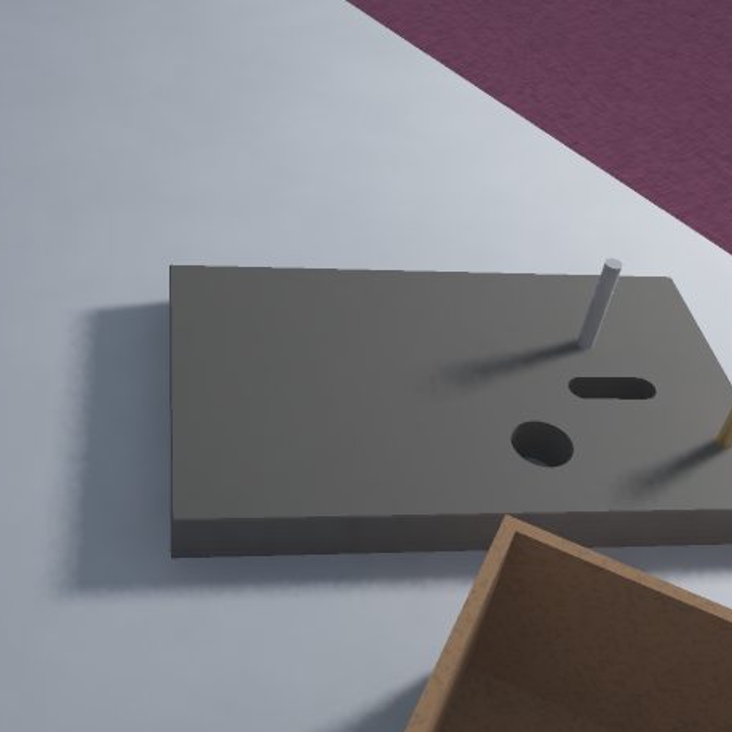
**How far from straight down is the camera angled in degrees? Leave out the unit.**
49

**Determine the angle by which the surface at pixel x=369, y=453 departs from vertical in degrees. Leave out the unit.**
90

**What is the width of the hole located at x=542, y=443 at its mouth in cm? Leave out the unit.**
2.1

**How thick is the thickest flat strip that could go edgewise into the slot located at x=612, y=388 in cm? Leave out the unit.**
1.1

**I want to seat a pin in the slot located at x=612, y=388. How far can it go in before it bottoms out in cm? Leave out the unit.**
0.9

